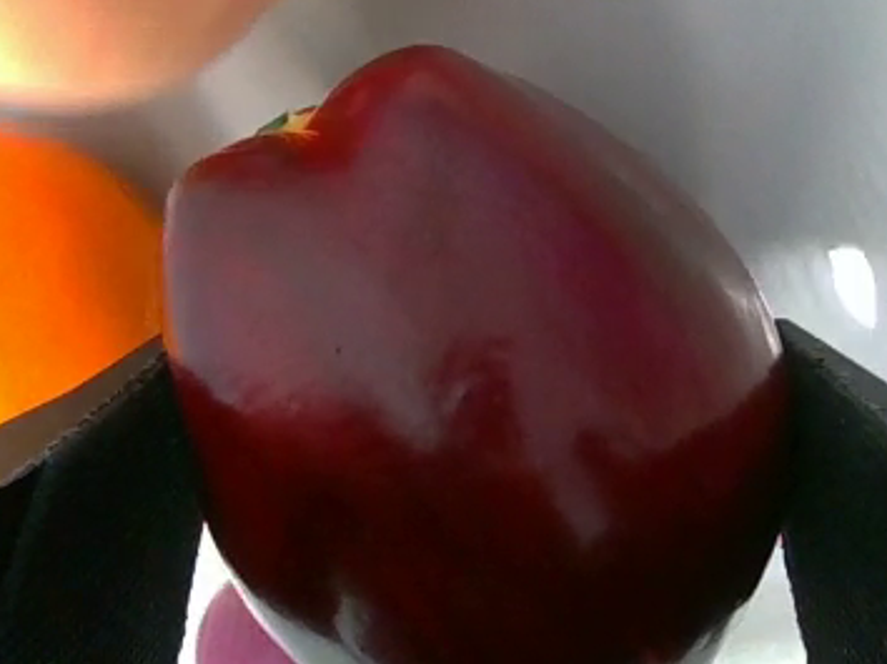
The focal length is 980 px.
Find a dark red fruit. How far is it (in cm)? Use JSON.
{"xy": [472, 394], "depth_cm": 9.6}
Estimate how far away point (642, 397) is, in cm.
10.0
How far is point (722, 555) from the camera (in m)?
0.109
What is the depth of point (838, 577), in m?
0.110
